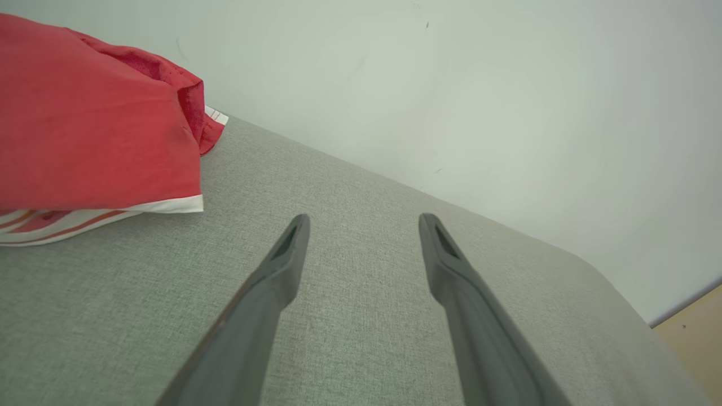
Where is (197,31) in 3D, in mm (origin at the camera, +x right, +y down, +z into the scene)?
(-278, -282, 464)

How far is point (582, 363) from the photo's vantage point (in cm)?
27.9

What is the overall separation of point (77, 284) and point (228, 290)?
82 millimetres

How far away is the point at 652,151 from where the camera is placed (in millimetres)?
607

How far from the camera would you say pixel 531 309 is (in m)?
0.312

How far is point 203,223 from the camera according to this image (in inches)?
8.54

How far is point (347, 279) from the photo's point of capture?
0.759 ft

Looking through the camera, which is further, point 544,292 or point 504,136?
point 504,136

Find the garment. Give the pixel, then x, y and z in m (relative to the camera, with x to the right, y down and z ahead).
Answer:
(89, 123), at (-0.149, -0.039, 0.146)

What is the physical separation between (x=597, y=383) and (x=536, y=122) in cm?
47.2

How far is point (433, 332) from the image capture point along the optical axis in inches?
8.93

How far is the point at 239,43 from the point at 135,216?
39.8 cm

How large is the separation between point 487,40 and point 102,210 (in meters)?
0.577

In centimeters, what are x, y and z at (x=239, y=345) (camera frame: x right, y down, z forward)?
(-2.6, 3.3, 6.0)

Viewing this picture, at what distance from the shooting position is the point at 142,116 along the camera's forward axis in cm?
16.7

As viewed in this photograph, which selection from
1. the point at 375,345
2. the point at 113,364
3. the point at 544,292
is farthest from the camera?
the point at 544,292

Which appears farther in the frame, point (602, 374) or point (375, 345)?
point (602, 374)

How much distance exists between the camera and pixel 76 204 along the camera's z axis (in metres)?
0.139
